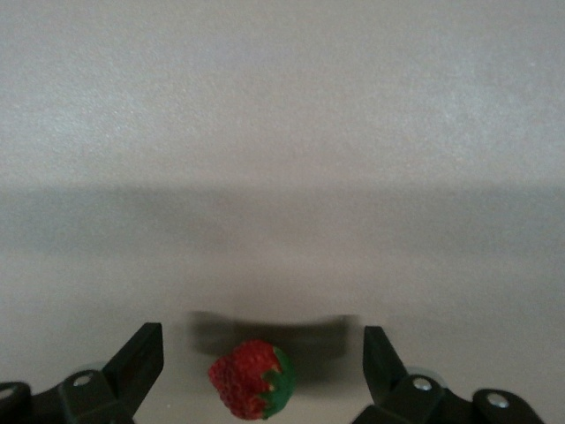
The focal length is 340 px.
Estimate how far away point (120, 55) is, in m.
0.144
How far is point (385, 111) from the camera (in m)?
0.142
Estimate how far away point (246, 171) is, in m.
0.149
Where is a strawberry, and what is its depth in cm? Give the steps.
Pixel: (251, 378)
Edge pixels: (223, 403), (287, 358)
Span in the image = √((287 - 223)² + (403 - 358)²) = 78 px
True span ≈ 3.3 cm
Depth = focal length × true span / span in the image = 340 × 3.3 / 78 = 14.4 cm
